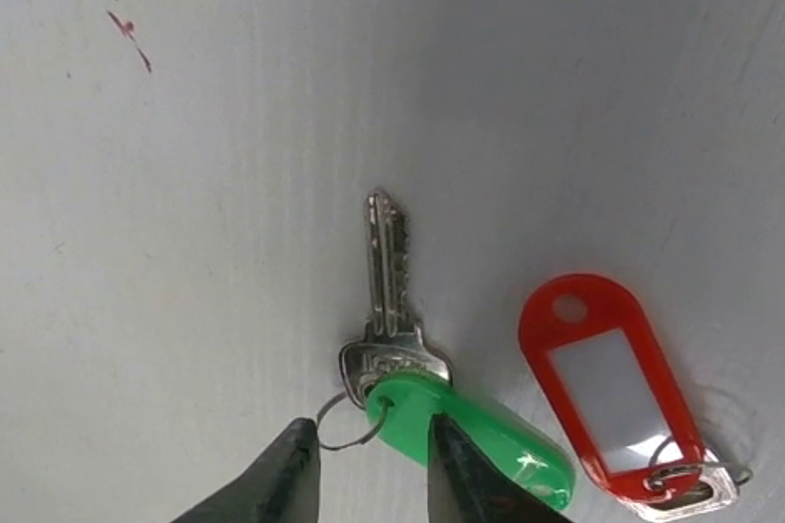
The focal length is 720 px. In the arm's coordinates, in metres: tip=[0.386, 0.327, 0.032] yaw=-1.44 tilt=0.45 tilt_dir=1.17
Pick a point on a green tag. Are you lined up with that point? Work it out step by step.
Green tag: at (526, 456)
Where the gripper would land: (387, 403)
Gap right in the image: about 0.031 m
Gap up in the image: about -0.003 m
Image right, in the arm's axes = (cos(yaw), sin(yaw)) = (cos(-1.44), sin(-1.44)) = (0.130, -0.991)
Image up, in the arm's axes = (-sin(yaw), cos(yaw)) = (0.991, 0.130)
Move = gap right * image right + gap up * image up = 0.031 * (0.130, -0.991) + (-0.003) * (0.991, 0.130) = (0.001, -0.031) m
Target = tip + move = (0.386, 0.327) + (0.001, -0.031) = (0.387, 0.296) m
Distance to move = sqrt(0.001^2 + (-0.031)^2) = 0.031 m
Lined up (within 0.02 m)? 0.031 >= 0.02, so no
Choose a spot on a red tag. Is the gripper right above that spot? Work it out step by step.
Red tag: at (592, 348)
Where the gripper would land: (387, 403)
Gap right in the image: about 0.039 m
Gap up in the image: about 0.026 m
Image right, in the arm's axes = (cos(yaw), sin(yaw)) = (cos(-1.44), sin(-1.44)) = (0.130, -0.991)
Image up, in the arm's axes = (-sin(yaw), cos(yaw)) = (0.991, 0.130)
Move = gap right * image right + gap up * image up = 0.039 * (0.130, -0.991) + 0.026 * (0.991, 0.130) = (0.031, -0.035) m
Target = tip + move = (0.386, 0.327) + (0.031, -0.035) = (0.417, 0.292) m
Distance to move = sqrt(0.031^2 + (-0.035)^2) = 0.047 m
Lined up (within 0.02 m)? 0.047 >= 0.02, so no
